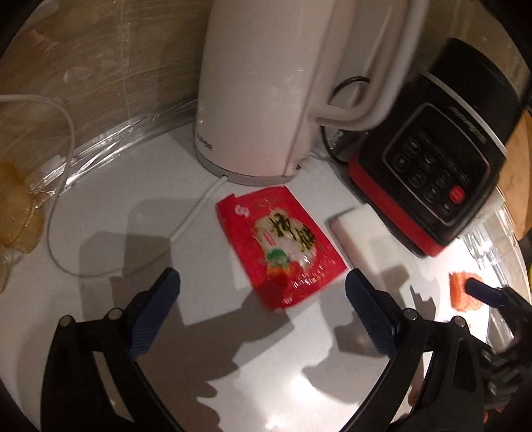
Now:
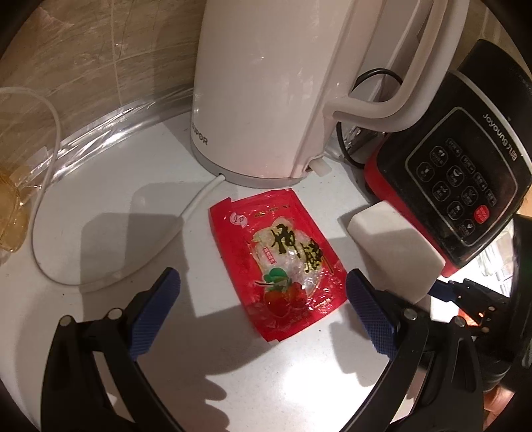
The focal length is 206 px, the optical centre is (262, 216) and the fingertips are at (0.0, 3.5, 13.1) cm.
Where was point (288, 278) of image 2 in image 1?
[287, 257]
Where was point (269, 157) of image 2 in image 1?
[264, 158]
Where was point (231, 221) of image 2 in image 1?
[236, 212]
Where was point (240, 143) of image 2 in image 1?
[240, 147]
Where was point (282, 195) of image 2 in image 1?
[278, 191]
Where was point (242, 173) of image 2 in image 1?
[242, 173]
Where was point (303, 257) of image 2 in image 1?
[298, 239]
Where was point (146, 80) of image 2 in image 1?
[152, 94]
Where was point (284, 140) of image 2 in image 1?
[277, 143]
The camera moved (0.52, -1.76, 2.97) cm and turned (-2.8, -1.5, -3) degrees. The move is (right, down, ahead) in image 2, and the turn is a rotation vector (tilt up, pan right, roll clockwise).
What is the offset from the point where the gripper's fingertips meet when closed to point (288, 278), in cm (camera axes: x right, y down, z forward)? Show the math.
Match in image 1: (287, 257)
Lens distortion: small
Corrected for the turn = (287, 257) rotated by (2.8, 1.5, 3) degrees = (290, 248)
Disparity in y = 248 - 278 = -30 px
Pixels from centre = 248 - 216 = 32 px
Depth = (focal length · move down - pixels from centre · move ahead) / disparity = (206 · (-1.76) - 32 · 2.97) / (-30) = (-362.56 - 95.04) / (-30) = -457.6 / (-30) = 15.3 cm
Right of the camera ≈ 2.0 cm
Down from the camera ≈ 4.8 cm
From the fingertips = (right, down, depth) - fingertips = (2.0, 4.8, 15.3) - (0.0, 3.5, 13.1) = (2.0, 1.3, 2.2) cm
If I closed now, would that point be between the fingertips? no
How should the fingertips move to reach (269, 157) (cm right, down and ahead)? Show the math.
Match in image 1: (264, 158)
Lens distortion: small
Corrected for the turn = (264, 158) rotated by (2.8, 1.5, 3) degrees = (273, 147)
Disparity in y = 147 - 157 = -10 px
Pixels from centre = 147 - 216 = -69 px
Depth = (focal length · move down - pixels from centre · move ahead) / disparity = (206 · (-1.76) - (-69) · 2.97) / (-10) = (-362.56 - (-204.93)) / (-10) = -157.63 / (-10) = 15.8 cm
Right of the camera ≈ 0.5 cm
Down from the camera ≈ -4.7 cm
From the fingertips = (right, down, depth) - fingertips = (0.5, -4.7, 15.8) - (0.0, 3.5, 13.1) = (0.5, -8.2, 2.7) cm
If I closed now, would that point be between the fingertips? no
